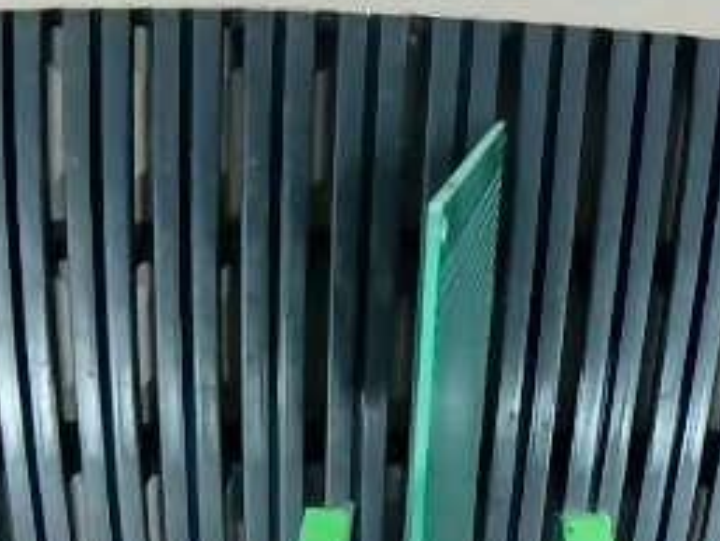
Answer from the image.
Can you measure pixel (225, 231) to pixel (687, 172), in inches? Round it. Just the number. 3
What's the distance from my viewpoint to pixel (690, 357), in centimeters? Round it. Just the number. 19
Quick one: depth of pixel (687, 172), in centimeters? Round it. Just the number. 17
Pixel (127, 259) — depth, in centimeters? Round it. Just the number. 18
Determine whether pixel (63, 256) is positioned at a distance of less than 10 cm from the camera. No
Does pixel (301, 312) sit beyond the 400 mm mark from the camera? No
